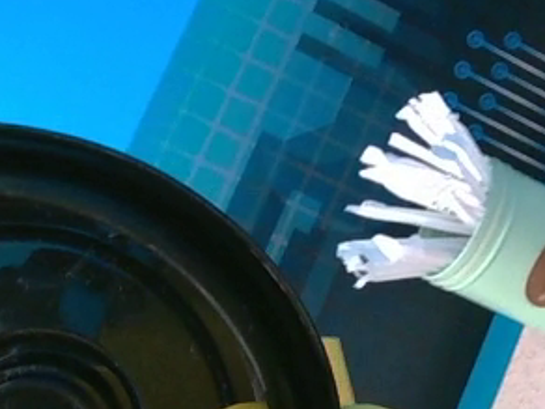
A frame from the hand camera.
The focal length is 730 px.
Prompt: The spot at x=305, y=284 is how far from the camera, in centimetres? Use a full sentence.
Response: The spot at x=305, y=284 lies at roughly 73.0 centimetres from the camera.

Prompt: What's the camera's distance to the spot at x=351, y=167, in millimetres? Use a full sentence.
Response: Along the camera's viewing axis, the spot at x=351, y=167 is 739 millimetres out.

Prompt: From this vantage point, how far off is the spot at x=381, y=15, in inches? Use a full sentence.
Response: The distance from the camera to the spot at x=381, y=15 is 29.4 inches.

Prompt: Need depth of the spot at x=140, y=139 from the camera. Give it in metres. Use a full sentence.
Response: The spot at x=140, y=139 lies at roughly 0.704 metres from the camera.

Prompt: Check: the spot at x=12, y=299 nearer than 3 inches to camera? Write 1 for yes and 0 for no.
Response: 0

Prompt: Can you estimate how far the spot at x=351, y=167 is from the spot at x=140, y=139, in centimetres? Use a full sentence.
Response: A string stretched from the spot at x=140, y=139 to the spot at x=351, y=167 would measure 21.1 centimetres.

